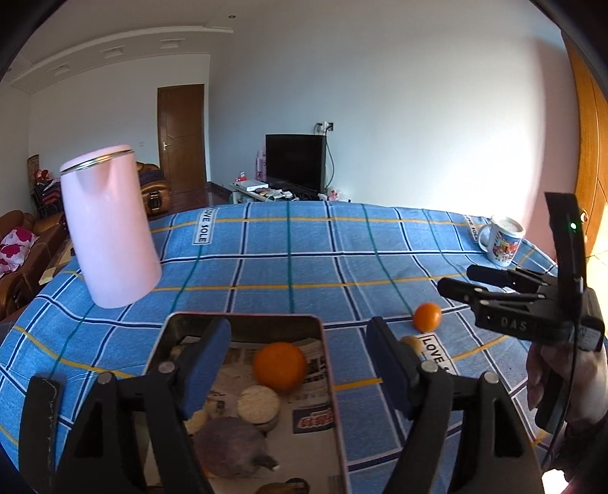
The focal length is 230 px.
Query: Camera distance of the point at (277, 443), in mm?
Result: about 140 millimeters
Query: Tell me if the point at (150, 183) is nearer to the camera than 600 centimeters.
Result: yes
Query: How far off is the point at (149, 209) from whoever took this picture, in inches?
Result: about 102.0 inches
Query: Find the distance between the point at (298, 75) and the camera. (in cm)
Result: about 160.4 centimeters
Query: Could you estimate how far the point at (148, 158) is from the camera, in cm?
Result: about 311.9 centimeters
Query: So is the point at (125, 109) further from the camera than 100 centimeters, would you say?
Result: yes
